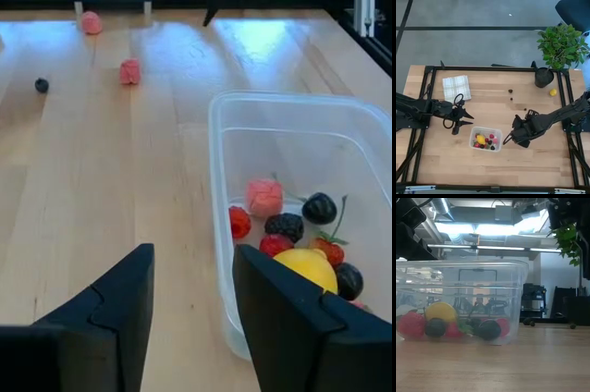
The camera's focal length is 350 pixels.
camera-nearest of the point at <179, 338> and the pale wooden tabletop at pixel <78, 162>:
The point at <179, 338>.
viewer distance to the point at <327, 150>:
0.296 m.
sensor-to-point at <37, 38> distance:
0.483 m.
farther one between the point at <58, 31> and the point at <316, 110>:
The point at <58, 31>.
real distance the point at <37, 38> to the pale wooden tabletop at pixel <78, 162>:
0.278 m.
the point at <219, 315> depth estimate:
0.241 m.
